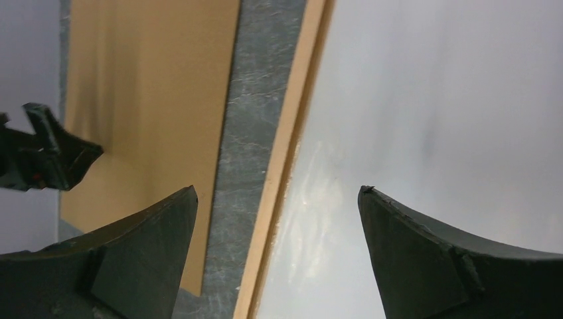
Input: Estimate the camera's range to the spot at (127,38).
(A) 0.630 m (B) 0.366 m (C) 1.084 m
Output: (B)
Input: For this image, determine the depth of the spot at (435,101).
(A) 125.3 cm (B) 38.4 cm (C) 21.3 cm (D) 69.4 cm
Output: (C)
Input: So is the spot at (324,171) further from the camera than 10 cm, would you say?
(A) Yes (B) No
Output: (A)
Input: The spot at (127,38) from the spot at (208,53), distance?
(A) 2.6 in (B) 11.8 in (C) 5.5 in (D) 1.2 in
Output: (C)
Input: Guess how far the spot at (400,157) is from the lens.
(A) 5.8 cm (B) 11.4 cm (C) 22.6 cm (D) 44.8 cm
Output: (C)
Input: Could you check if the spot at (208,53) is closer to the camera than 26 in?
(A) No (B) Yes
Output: (B)
